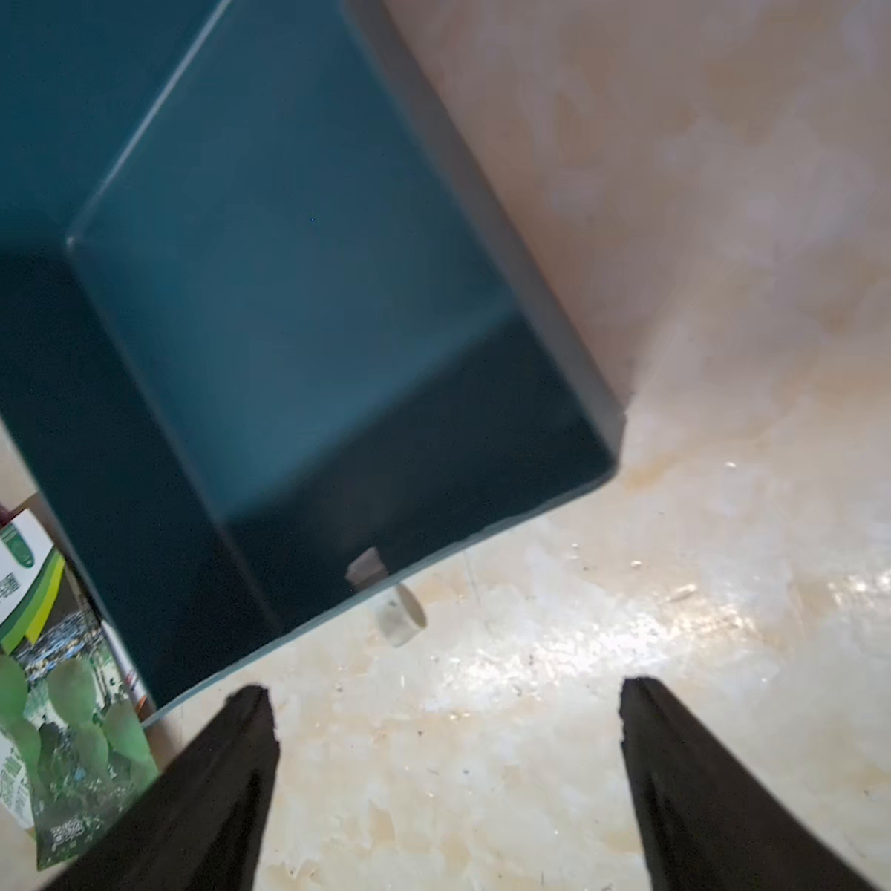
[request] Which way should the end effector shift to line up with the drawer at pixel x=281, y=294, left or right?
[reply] Left
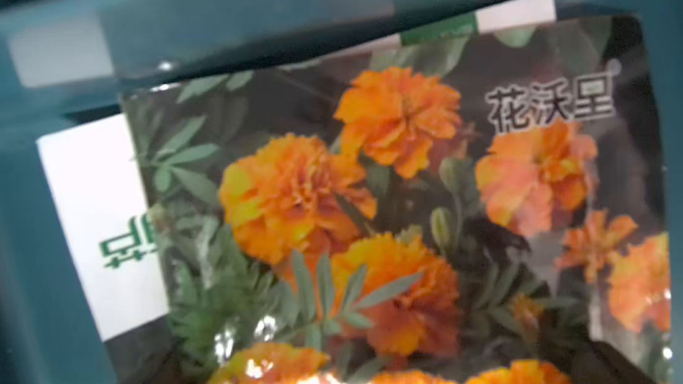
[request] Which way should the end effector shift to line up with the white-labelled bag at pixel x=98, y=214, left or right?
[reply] Left
